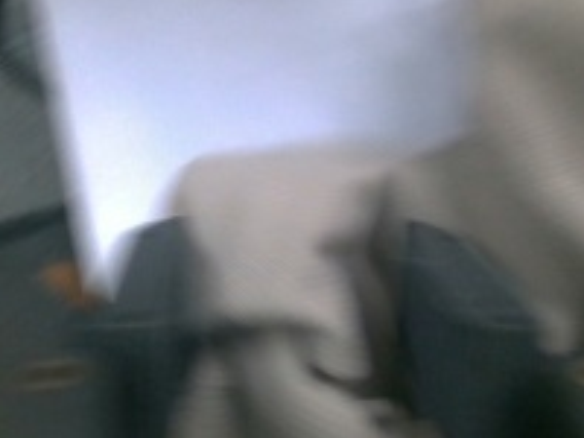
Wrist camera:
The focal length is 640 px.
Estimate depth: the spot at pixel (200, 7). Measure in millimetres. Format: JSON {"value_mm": 189}
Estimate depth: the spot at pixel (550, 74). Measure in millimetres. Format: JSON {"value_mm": 134}
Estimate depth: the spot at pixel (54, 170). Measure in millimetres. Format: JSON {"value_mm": 1090}
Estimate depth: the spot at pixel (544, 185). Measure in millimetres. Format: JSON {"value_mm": 115}
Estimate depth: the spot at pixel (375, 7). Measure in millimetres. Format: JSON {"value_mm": 183}
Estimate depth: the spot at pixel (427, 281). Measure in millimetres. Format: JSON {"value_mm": 88}
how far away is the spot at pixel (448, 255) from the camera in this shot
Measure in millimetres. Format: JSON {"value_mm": 93}
